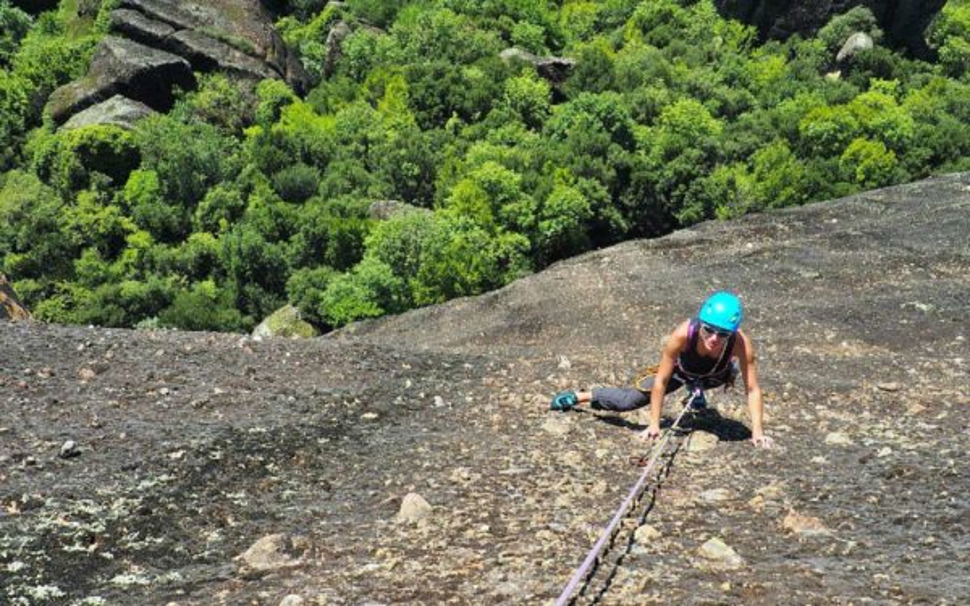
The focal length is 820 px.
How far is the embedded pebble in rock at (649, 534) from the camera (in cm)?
655.5
